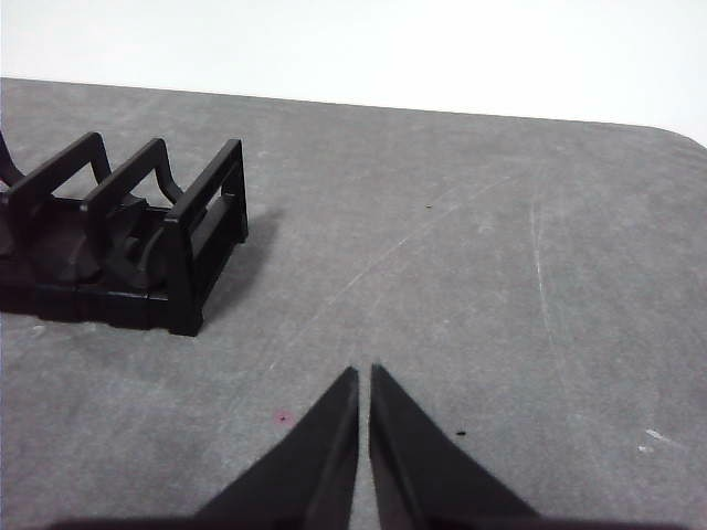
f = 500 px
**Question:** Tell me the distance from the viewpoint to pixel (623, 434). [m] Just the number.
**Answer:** 0.26

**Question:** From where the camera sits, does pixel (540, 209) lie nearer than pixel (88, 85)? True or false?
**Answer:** True.

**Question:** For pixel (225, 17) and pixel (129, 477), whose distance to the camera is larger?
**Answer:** pixel (225, 17)

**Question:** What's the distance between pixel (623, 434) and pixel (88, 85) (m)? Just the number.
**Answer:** 0.73

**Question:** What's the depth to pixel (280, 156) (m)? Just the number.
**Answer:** 0.52

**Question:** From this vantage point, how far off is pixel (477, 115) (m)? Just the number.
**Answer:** 0.69

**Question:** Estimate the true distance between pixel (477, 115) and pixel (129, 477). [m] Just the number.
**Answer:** 0.62

